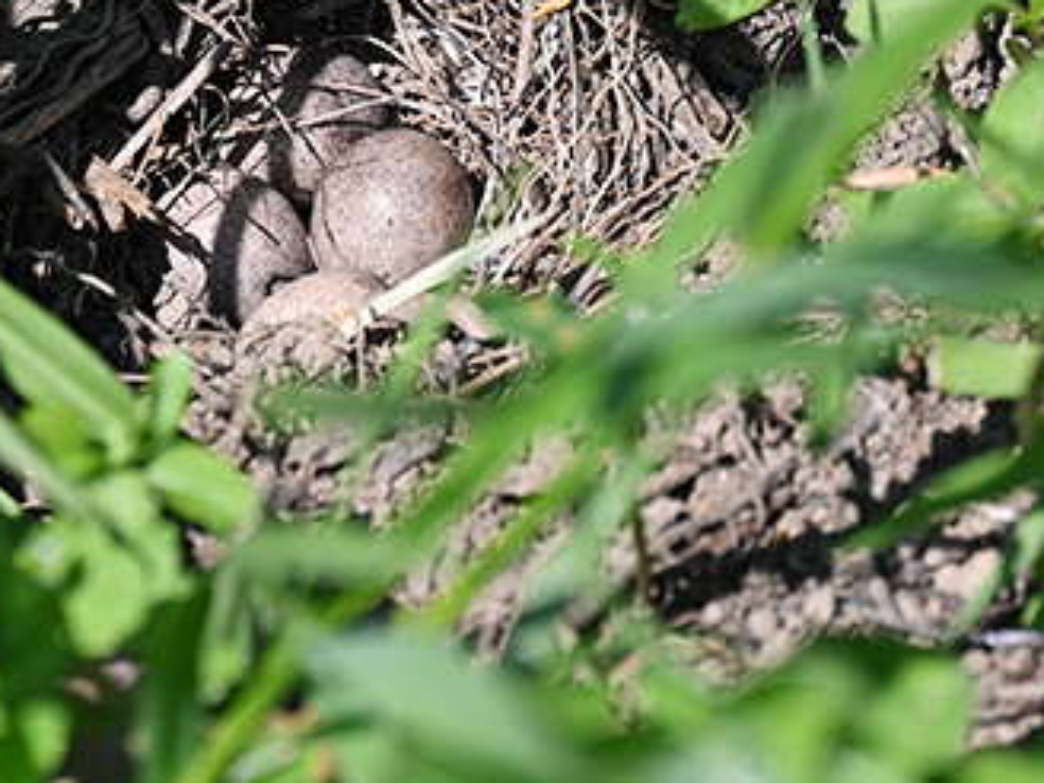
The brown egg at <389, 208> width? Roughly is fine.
2 cm
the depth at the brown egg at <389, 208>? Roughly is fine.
34 cm
